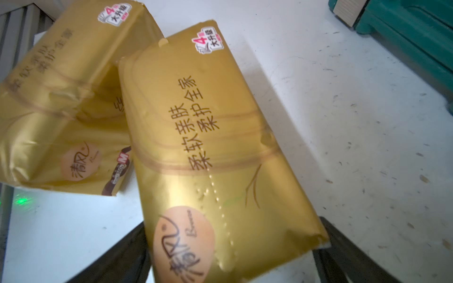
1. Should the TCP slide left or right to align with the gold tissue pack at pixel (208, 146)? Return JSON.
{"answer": "left"}
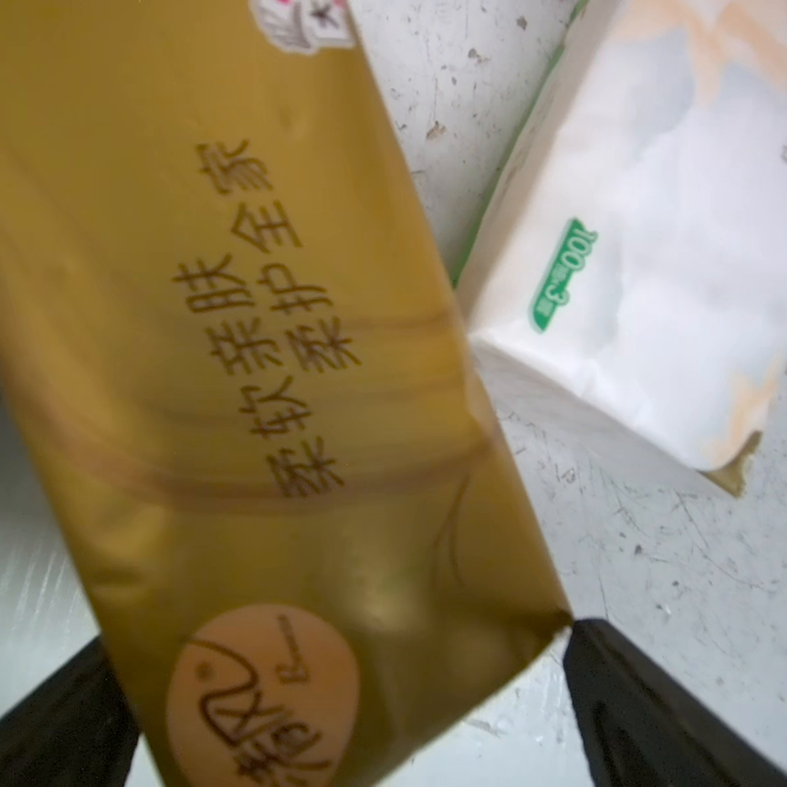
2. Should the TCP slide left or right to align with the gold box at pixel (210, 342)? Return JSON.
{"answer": "left"}
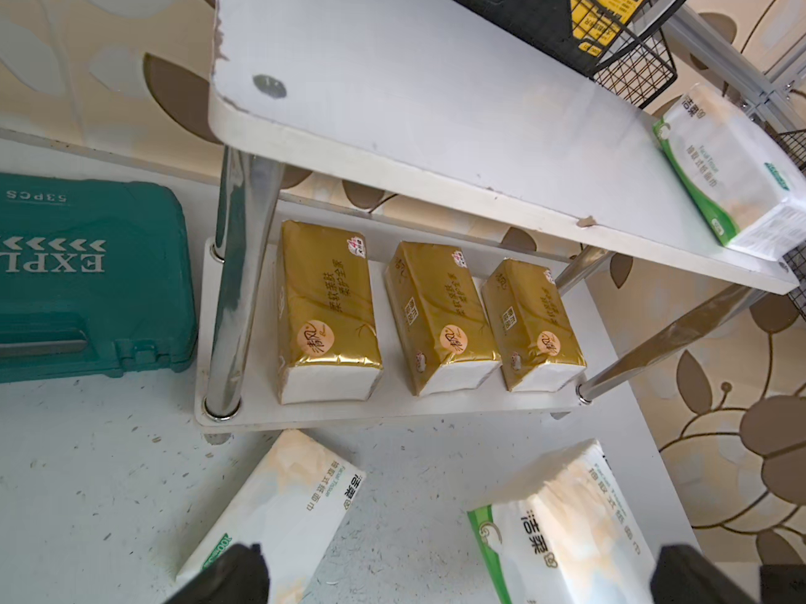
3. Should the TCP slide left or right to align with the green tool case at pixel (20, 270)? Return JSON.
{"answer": "left"}
